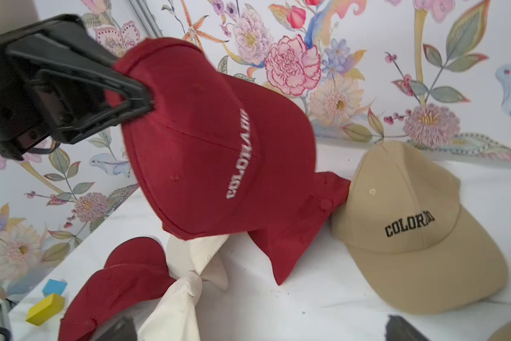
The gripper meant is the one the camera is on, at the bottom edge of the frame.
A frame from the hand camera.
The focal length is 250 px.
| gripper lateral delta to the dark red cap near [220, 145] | 3 cm left |
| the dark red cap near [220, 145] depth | 18 cm |
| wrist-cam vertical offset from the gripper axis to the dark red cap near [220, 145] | 3 cm up |
